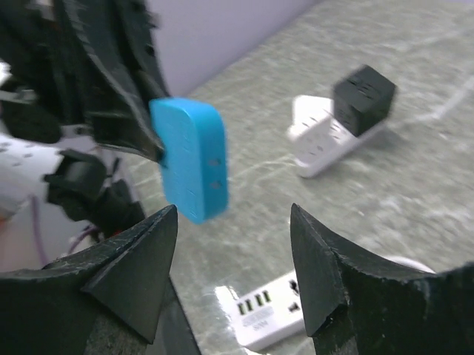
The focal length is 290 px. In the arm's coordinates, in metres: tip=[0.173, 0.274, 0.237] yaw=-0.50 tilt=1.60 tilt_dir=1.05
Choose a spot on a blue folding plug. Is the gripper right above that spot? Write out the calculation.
Blue folding plug: pixel (188, 125)
Going straight down, the gripper lands at: (322, 326)
Offset right in the picture ≈ -0.006 m
Offset up in the picture ≈ 0.025 m
Picture right, in the arm's axes = (cos(yaw), sin(yaw)) = (cos(-0.50), sin(-0.50)) = (0.878, -0.479)
Picture up, in the arm's axes = (-sin(yaw), cos(yaw)) = (0.479, 0.878)
Move = offset right × picture right + offset up × picture up = -0.006 × (0.878, -0.479) + 0.025 × (0.479, 0.878) = (0.007, 0.025) m
New position = tip + move = (0.173, 0.274) + (0.007, 0.025) = (0.180, 0.299) m
Length of the move = √(0.007² + 0.025²) = 0.026 m
Lined up (within 0.02 m)? 0.026 ≥ 0.02, so no
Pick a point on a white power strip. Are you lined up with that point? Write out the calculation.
White power strip: pixel (267, 316)
Going straight down, the gripper lands at: (322, 326)
Offset right in the picture ≈ -0.049 m
Offset up in the picture ≈ 0.007 m
Picture right, in the arm's axes = (cos(yaw), sin(yaw)) = (cos(-0.50), sin(-0.50)) = (0.878, -0.479)
Picture up, in the arm's axes = (-sin(yaw), cos(yaw)) = (0.479, 0.878)
Move = offset right × picture right + offset up × picture up = -0.049 × (0.878, -0.479) + 0.007 × (0.479, 0.878) = (-0.040, 0.030) m
New position = tip + move = (0.173, 0.274) + (-0.040, 0.030) = (0.133, 0.304) m
Length of the move = √((-0.040)² + 0.030²) = 0.050 m
Lined up (within 0.02 m)? 0.050 ≥ 0.02, so no
